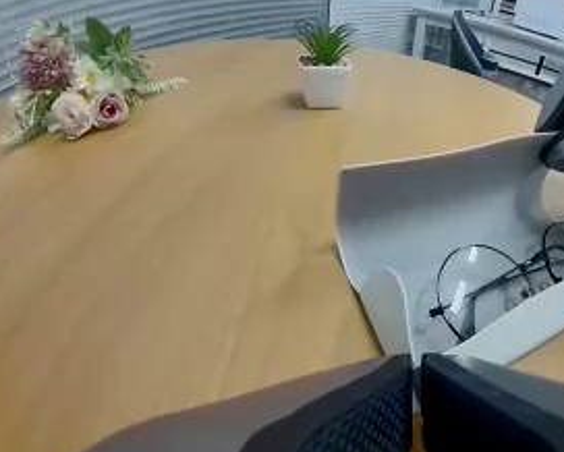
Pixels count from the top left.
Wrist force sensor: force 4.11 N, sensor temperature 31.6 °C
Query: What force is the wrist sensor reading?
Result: 4.11 N
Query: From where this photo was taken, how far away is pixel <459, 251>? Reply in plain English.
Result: From the lens, pixel <459, 251> is about 15.1 cm away.
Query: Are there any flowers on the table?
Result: Yes, there are.
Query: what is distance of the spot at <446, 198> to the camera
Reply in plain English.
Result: The depth at the spot at <446, 198> is 15.3 cm.
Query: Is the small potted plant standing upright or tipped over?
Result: The small potted plant is standing upright.
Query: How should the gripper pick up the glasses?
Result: Grip them lightly by the frame and avoid pressing on or scratching the lenses.
